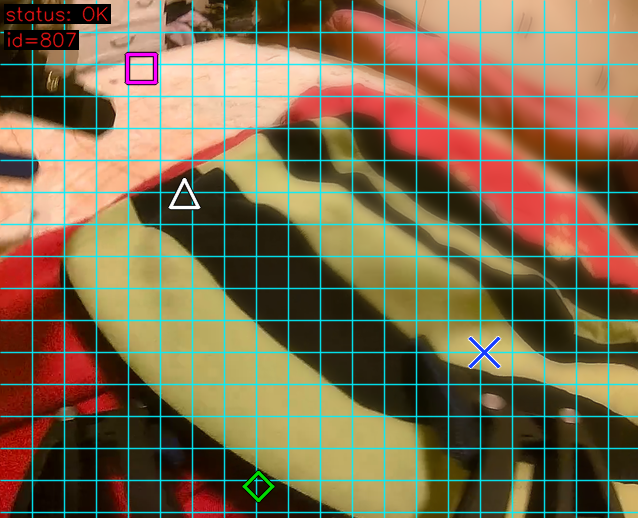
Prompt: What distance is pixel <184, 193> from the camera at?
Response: ~12.7 cm.

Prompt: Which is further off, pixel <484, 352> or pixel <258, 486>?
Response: Pixel <484, 352>.

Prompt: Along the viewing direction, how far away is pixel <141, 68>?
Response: ~42.6 cm.

